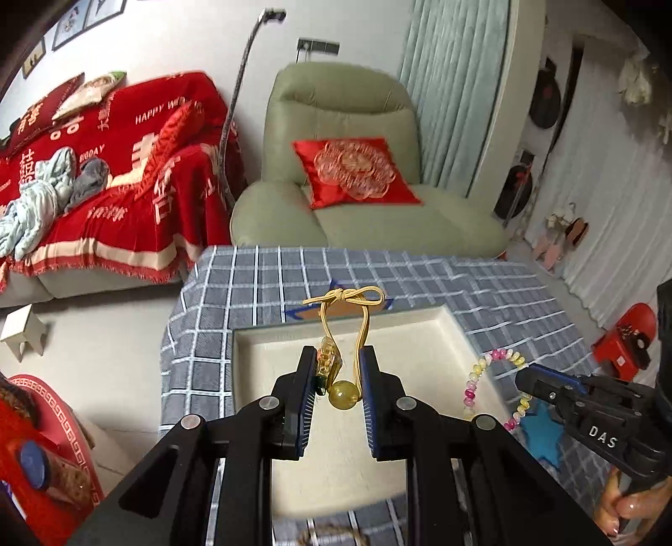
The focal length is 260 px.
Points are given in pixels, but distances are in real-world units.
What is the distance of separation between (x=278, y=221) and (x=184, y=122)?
55.3 centimetres

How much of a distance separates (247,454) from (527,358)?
443 millimetres

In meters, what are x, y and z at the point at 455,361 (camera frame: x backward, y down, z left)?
(-0.321, 0.101, -0.159)

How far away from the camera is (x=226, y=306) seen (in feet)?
1.107

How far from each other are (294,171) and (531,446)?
3.661 ft

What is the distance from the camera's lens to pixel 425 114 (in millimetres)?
1138

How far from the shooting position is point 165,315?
0.930 m

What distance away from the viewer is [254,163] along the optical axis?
1.386 metres

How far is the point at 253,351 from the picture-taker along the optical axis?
29.3 cm

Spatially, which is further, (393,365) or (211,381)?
(393,365)

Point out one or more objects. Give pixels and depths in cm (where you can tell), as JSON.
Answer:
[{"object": "round amber bead", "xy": [345, 395], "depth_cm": 11.3}, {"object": "small clear-yellow charm", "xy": [328, 357]}, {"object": "yellow cord bracelet", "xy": [345, 336]}]

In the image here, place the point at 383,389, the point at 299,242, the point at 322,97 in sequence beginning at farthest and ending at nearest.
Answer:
the point at 322,97
the point at 299,242
the point at 383,389

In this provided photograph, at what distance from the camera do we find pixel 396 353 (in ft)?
1.049

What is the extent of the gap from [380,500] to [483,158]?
53.70 inches

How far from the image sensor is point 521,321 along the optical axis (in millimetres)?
402

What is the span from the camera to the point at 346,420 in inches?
9.70

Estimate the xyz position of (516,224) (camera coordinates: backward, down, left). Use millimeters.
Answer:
(-1873, -565, -1580)

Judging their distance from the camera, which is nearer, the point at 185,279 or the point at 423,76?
the point at 185,279
